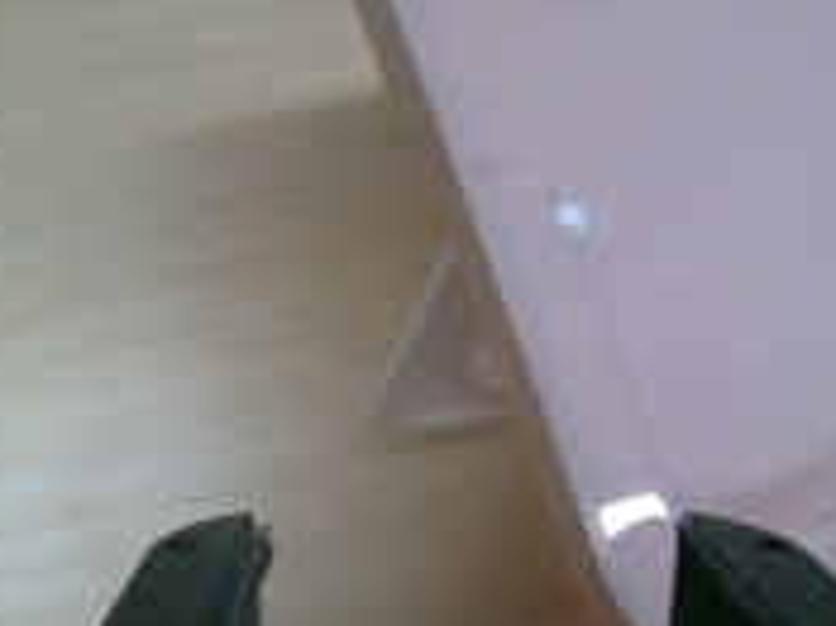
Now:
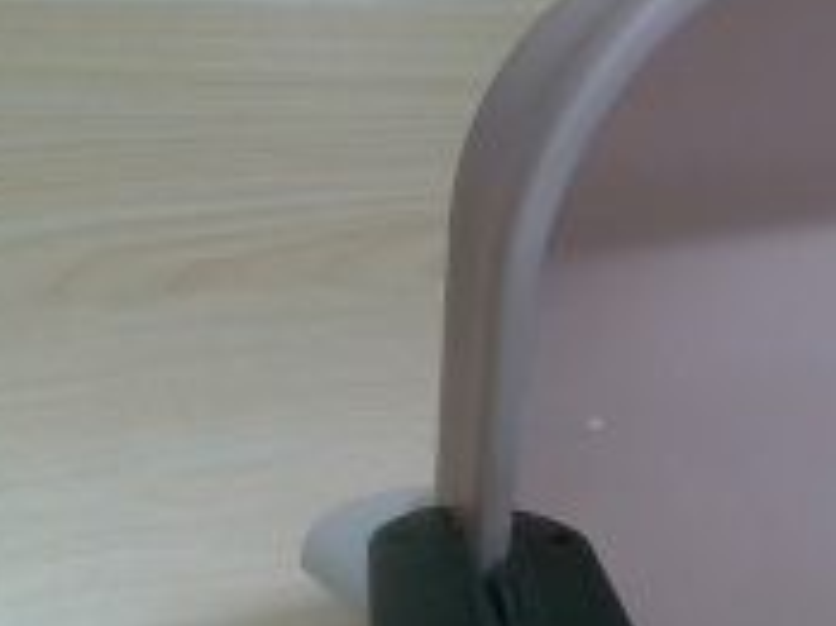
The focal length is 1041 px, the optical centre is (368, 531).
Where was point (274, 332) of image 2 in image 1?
[264, 27]
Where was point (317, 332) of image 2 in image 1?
[315, 23]
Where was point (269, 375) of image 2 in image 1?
[267, 79]
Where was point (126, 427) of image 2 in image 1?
[105, 157]
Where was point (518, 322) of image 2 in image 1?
moved
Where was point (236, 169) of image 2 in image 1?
out of view
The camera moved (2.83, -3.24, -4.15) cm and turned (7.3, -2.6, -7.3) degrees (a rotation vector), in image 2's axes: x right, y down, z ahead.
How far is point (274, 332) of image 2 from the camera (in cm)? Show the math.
In image 1: (264, 27)
Lens distortion: small
Without the rotation = (264, 27) rotated by (-7.3, 2.6, 7.3) degrees = (369, 177)
Shift in y = 177 - 332 = -155 px
Pixels from centre = 177 - 531 = -354 px
Depth = (focal length · move down - pixels from centre · move ahead) / shift = (1041 · (-3.24) - (-354) · (-4.15)) / (-155) = (-3372.84 - 1469.1) / (-155) = -4841.94 / (-155) = 31.2 cm
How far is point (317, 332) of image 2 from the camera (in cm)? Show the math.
In image 1: (315, 23)
Lens distortion: small
Without the rotation = (315, 23) rotated by (-7.3, 2.6, 7.3) degrees = (417, 179)
Shift in y = 179 - 332 = -153 px
Pixels from centre = 179 - 531 = -352 px
Depth = (focal length · move down - pixels from centre · move ahead) / shift = (1041 · (-3.24) - (-352) · (-4.15)) / (-153) = (-3372.84 - 1460.8) / (-153) = -4833.64 / (-153) = 31.6 cm
